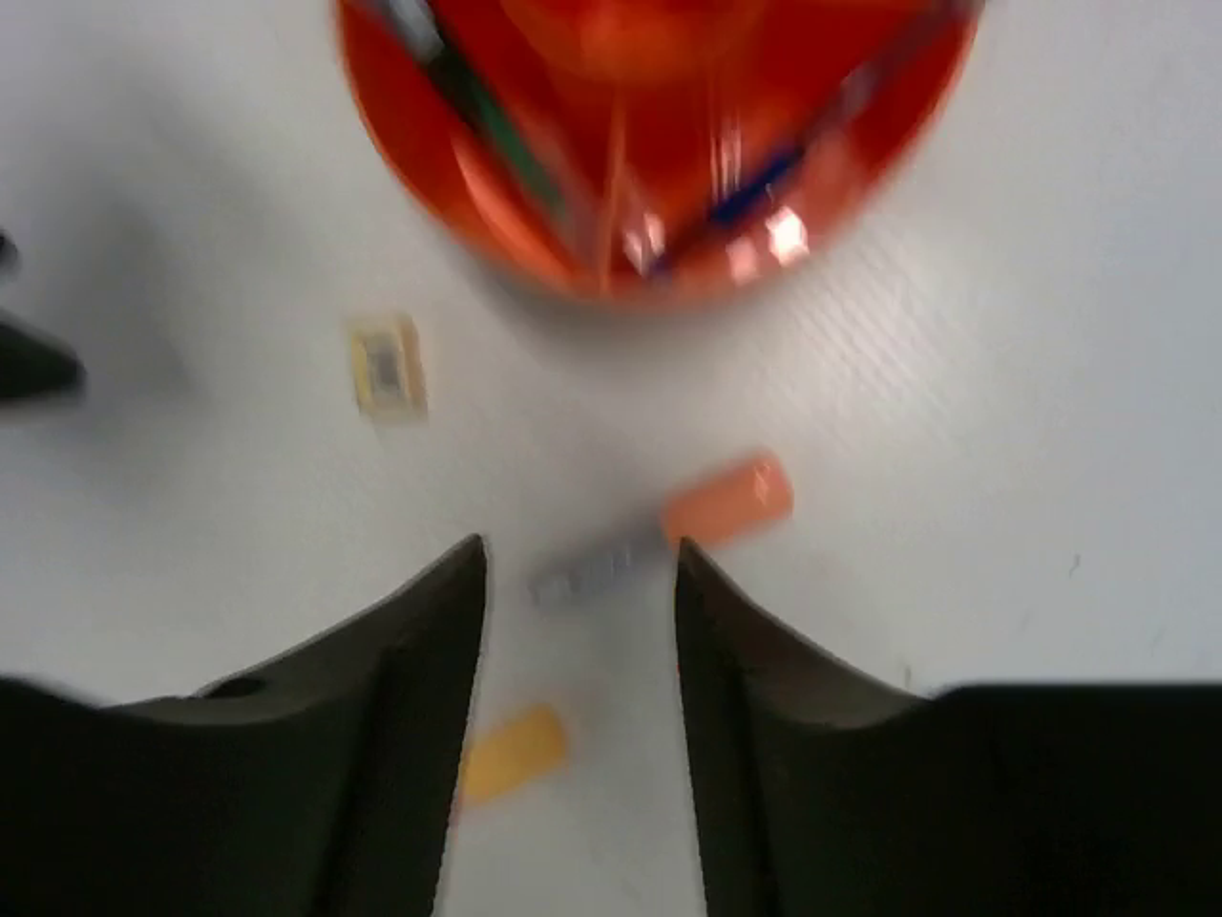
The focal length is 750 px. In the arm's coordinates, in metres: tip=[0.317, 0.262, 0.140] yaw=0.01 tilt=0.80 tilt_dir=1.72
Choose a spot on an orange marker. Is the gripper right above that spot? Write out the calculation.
Orange marker: pixel (745, 497)
Where the gripper would land: (645, 481)
Offset right in the picture: about 0.037 m
Offset up in the picture: about -0.003 m
Picture right, in the arm's axes = (cos(yaw), sin(yaw)) = (cos(0.01), sin(0.01)) = (1.000, 0.010)
Picture up, in the arm's axes = (-sin(yaw), cos(yaw)) = (-0.010, 1.000)
Move = offset right * picture right + offset up * picture up = 0.037 * (1.000, 0.010) + (-0.003) * (-0.010, 1.000) = (0.037, -0.003) m
Target = tip + move = (0.317, 0.262) + (0.037, -0.003) = (0.354, 0.259) m
Distance to move = sqrt(0.037^2 + (-0.003)^2) = 0.037 m
Lined up (within 0.02 m)? 0.037 >= 0.02, so no
